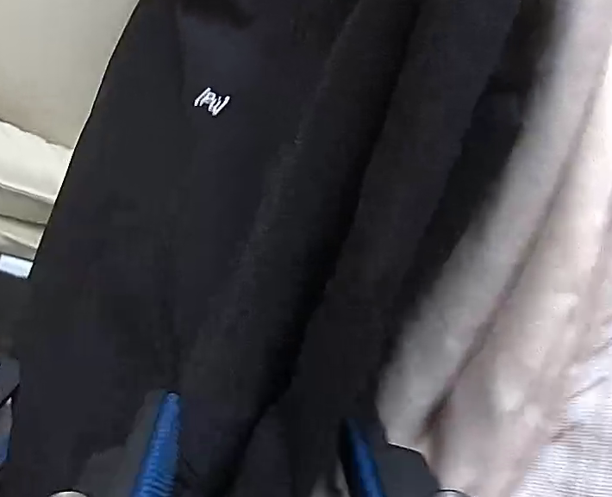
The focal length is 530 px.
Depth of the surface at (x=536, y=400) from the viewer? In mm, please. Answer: The surface at (x=536, y=400) sits about 107 millimetres away.
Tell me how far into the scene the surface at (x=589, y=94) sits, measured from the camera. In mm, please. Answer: Its depth is about 104 millimetres.
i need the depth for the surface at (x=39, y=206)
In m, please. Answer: Close to 0.550 metres.
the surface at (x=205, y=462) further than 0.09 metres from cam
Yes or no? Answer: yes
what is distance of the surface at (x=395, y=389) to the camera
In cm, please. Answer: About 11.3 centimetres.
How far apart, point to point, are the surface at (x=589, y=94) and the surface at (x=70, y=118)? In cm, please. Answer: About 60.1 centimetres apart.
